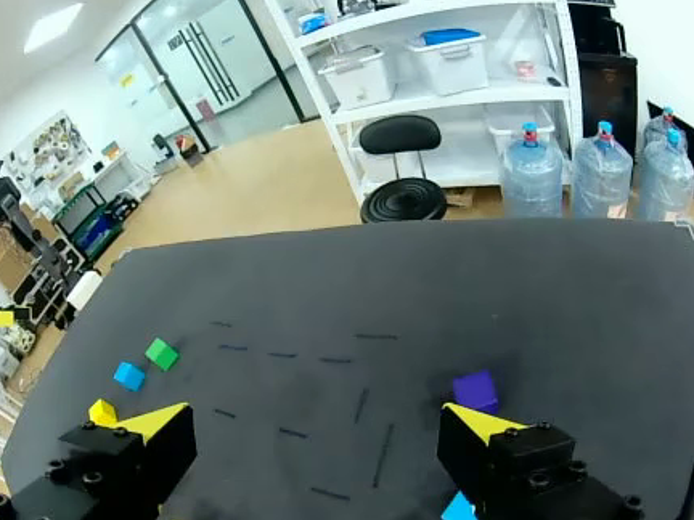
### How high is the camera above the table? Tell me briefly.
The camera is at 27.3 cm.

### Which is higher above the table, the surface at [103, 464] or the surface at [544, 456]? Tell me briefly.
It's the surface at [103, 464].

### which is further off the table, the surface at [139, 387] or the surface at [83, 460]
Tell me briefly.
The surface at [83, 460] is higher.

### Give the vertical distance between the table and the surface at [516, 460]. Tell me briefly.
Its height is 19.2 cm.

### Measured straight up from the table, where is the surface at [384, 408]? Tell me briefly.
It's 0.0 cm up.

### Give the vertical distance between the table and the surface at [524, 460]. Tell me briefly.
It's 19.1 cm up.

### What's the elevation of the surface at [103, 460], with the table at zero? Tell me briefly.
It's 22.8 cm up.

